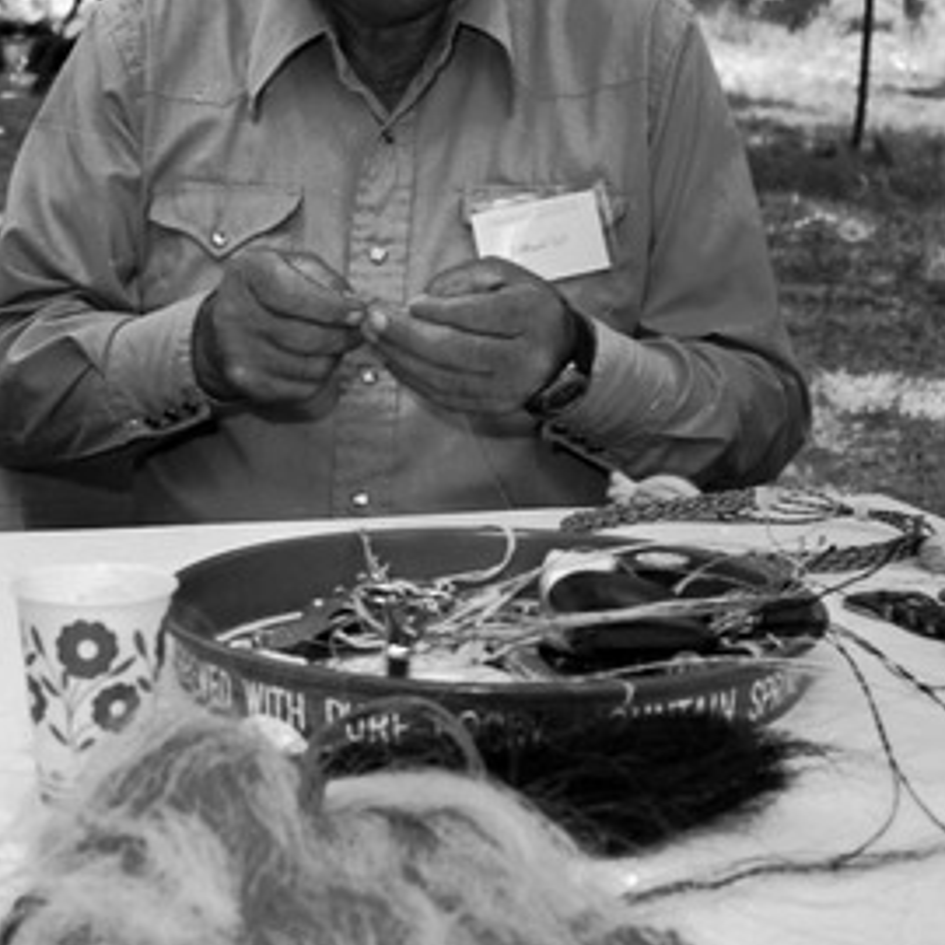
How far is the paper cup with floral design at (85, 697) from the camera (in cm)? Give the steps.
Edge pixels: (44, 566), (45, 802)
Real size ≈ 15.1 cm
Apparent size = √((45 − 44)² + (802 − 566)²) = 236 px
Focal length ≈ 2700 px
Distance = focal length × real size / apparent size = 2700 × 15.1 / 236 = 172.8 cm
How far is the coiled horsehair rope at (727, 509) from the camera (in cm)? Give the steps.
Edge pixels: (608, 504), (916, 555)
Real size ≈ 30.8 cm
Apparent size = √((916 − 608)² + (555 − 504)²) = 312 px
Distance = focal length × real size / apparent size = 2700 × 30.8 / 312 = 266.5 cm
